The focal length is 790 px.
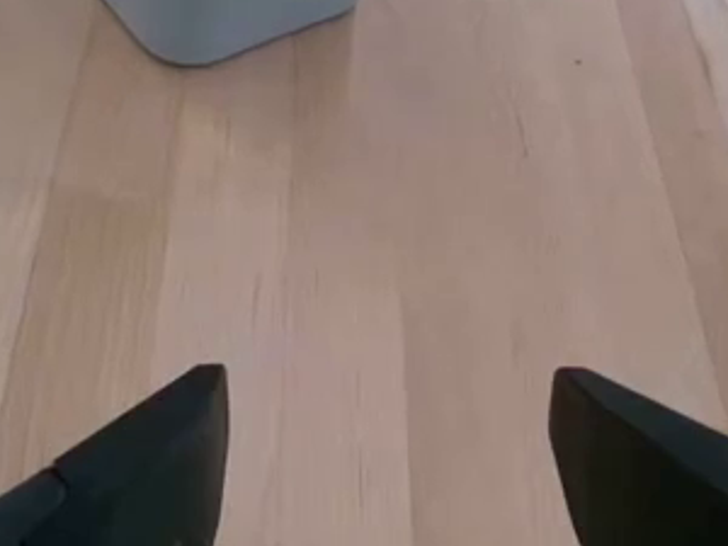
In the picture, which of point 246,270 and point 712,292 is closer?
point 246,270

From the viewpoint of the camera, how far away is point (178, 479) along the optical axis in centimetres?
7.4

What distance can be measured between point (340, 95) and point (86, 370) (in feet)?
0.570

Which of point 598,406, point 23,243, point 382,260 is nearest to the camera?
point 598,406

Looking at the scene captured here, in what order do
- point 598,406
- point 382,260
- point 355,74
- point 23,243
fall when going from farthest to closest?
point 355,74
point 382,260
point 23,243
point 598,406

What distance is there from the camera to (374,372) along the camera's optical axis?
0.981 feet

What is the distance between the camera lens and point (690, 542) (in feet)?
0.251

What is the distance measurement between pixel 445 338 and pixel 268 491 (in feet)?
0.311

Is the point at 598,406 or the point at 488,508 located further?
the point at 488,508

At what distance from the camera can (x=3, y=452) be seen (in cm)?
24.7

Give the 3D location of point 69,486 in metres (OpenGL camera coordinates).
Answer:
(-0.025, -0.018, -0.065)

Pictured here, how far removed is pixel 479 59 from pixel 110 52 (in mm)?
183

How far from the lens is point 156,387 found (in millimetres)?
272

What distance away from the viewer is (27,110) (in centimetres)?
31.3

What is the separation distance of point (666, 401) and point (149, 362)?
0.209 metres

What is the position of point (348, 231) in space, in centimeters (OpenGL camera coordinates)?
(-0.7, 1.7, -32.8)

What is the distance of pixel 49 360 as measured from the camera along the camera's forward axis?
265mm

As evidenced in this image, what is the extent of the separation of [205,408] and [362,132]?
0.934 ft

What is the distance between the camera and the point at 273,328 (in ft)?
0.972

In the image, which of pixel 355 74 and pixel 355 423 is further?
pixel 355 74

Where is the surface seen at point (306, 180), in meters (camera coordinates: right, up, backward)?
(-0.025, 0.039, -0.335)

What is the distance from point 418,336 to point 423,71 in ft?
0.479

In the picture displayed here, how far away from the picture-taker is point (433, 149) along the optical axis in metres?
0.365
